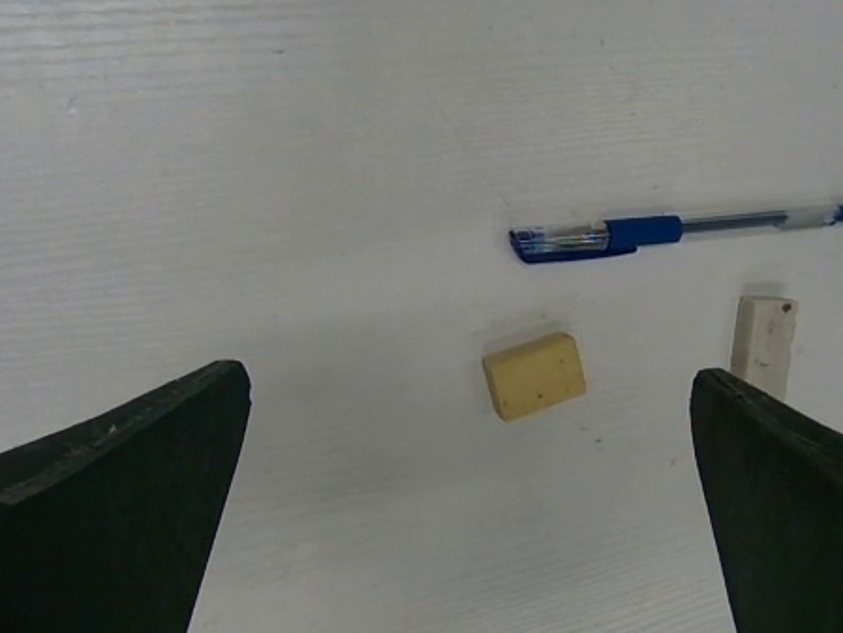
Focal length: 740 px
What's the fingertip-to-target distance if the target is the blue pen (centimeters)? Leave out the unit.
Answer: 13.6
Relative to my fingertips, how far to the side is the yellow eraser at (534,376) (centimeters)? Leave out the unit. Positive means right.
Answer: 2.0
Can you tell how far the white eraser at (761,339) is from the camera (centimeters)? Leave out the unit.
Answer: 28.2
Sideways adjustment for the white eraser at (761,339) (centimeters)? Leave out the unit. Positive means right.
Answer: 10.9
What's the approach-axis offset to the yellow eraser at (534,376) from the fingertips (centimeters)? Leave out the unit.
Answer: 5.8
